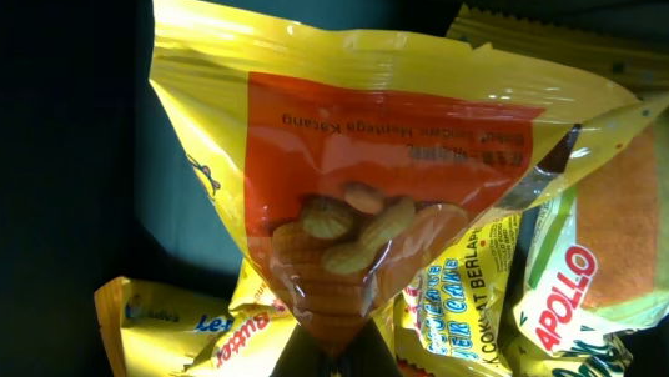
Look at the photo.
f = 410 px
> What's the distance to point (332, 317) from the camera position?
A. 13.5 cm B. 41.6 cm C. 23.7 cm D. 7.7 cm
D
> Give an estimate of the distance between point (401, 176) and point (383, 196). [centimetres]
0.5 cm
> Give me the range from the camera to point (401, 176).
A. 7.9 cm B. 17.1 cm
A
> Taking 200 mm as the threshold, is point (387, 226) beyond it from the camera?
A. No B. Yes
A
